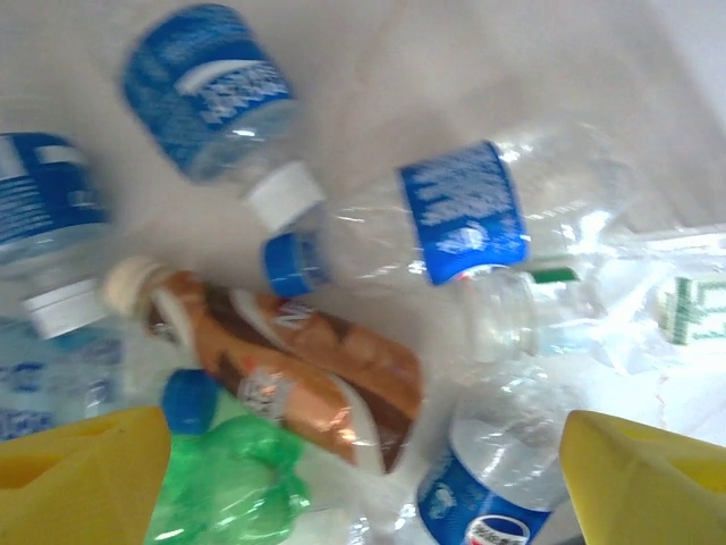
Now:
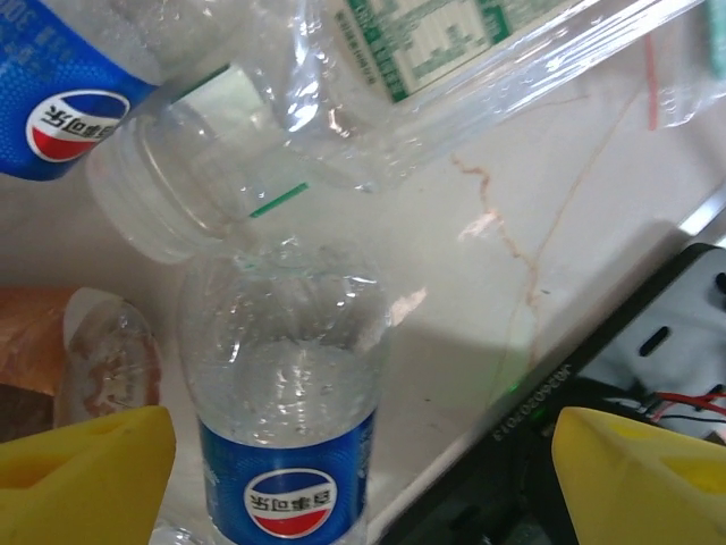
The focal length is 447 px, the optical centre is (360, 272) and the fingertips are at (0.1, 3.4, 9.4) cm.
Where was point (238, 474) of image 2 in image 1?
[478, 507]
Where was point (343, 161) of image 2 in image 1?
[616, 352]
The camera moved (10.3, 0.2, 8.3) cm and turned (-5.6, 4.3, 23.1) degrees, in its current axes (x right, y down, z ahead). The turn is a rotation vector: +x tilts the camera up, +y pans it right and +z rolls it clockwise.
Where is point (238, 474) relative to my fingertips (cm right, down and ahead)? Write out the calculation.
Same point in image 1: (478, 507)
Lens distortion: small
Without the rotation = (478, 507) rotated by (5.6, -4.3, -23.1) degrees = (509, 397)
Parallax in x = 509 - 238 = 271 px
Pixels from centre = 509 - 360 = 149 px
Depth = (focal length * move right - pixels from centre * move ahead) / parallax = (447 * 10.3 - 149 * 8.3) / 271 = (4604.1 - 1236.7) / 271 = 3367.4 / 271 = 12.4 cm
Right of the camera = (x - centre x) * depth / focal length = (238 - 360) * 12.4 / 447 = -3.4 cm
Down from the camera = (y - centre y) * depth / focal length = (474 - 272) * 12.4 / 447 = 5.6 cm
From the fingertips = (right, down, depth) - fingertips = (-3.4, 5.6, 12.4) - (0.1, 3.4, 9.4) = (-3.5, 2.2, 3.0) cm
If I closed now, would that point be between the fingertips? no
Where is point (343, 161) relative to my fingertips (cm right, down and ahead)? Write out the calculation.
Same point in image 1: (616, 352)
Lens distortion: small
Without the rotation = (616, 352) rotated by (5.6, -4.3, -23.1) degrees = (575, 211)
Parallax in x = 575 - 343 = 232 px
Pixels from centre = 575 - 360 = 215 px
Depth = (focal length * move right - pixels from centre * move ahead) / parallax = (447 * 10.3 - 215 * 8.3) / 232 = (4604.1 - 1784.5) / 232 = 2819.6 / 232 = 12.2 cm
Right of the camera = (x - centre x) * depth / focal length = (343 - 360) * 12.2 / 447 = -0.5 cm
Down from the camera = (y - centre y) * depth / focal length = (161 - 272) * 12.2 / 447 = -3.0 cm
From the fingertips = (right, down, depth) - fingertips = (-0.5, -3.0, 12.2) - (0.1, 3.4, 9.4) = (-0.6, -6.4, 2.8) cm
If I closed now, would that point be between the fingertips? no
